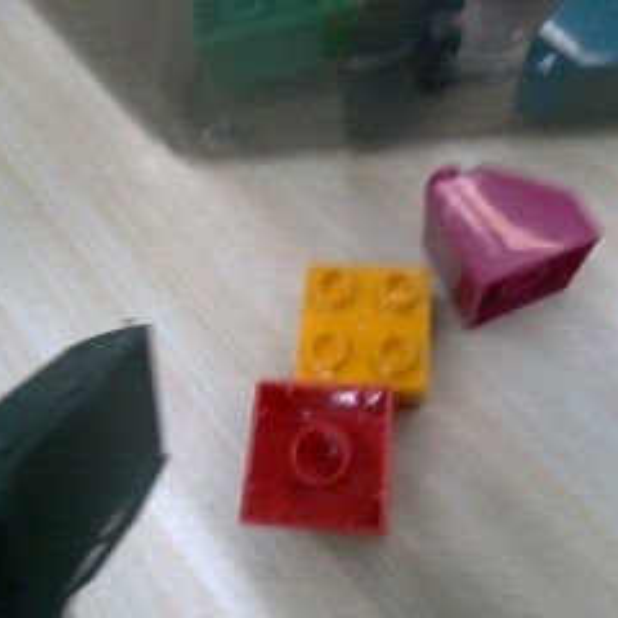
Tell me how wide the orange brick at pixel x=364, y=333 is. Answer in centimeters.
3 cm

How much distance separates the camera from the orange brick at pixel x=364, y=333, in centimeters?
14 cm

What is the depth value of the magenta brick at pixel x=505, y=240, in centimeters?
13 cm

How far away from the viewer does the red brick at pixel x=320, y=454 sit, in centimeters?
13 cm

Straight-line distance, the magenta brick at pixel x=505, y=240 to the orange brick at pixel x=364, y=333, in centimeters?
4 cm

